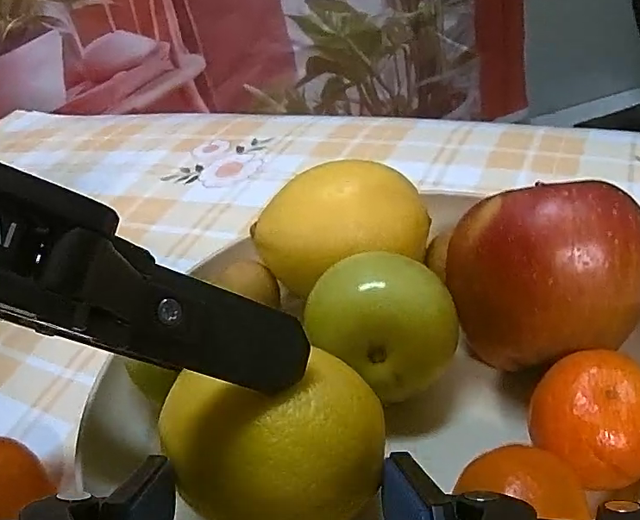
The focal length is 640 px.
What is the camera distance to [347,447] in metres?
0.132

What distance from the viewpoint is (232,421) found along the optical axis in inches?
5.12

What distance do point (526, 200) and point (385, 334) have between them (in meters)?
0.057

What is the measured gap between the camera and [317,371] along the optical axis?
0.452 feet

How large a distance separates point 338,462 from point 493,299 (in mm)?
75

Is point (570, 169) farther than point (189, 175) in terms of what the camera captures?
No

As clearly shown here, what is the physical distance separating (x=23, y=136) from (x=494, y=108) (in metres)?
0.698

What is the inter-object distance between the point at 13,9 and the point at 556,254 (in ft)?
2.050

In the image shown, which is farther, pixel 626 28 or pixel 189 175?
pixel 626 28

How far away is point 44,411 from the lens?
9.54 inches

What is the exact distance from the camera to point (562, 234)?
6.75 inches

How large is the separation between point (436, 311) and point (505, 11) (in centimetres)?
82.7

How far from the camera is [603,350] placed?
16.4cm

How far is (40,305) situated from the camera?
8.6 centimetres

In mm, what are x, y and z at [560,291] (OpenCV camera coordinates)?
(67, 8, 170)

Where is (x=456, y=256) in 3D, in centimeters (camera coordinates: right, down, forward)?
(4.1, -0.1, 19.2)

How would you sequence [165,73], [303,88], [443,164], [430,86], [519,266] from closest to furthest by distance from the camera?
[519,266], [443,164], [165,73], [303,88], [430,86]

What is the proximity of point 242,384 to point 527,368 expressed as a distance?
0.327ft

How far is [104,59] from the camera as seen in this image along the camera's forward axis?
66.4 cm

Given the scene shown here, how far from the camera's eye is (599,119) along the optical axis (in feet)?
4.012

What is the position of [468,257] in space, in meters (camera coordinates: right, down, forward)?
(0.044, -0.001, 0.187)

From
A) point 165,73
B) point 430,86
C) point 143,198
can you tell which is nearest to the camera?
point 143,198

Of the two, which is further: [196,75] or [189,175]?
[196,75]
